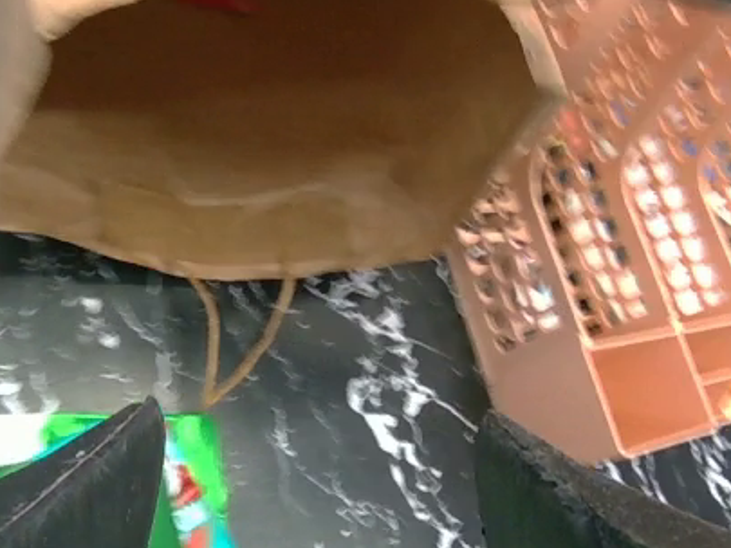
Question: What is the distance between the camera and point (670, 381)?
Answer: about 0.443 m

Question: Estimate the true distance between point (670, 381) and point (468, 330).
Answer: about 0.128 m

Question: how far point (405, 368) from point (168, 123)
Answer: about 0.206 m

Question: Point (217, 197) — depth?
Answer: about 0.416 m

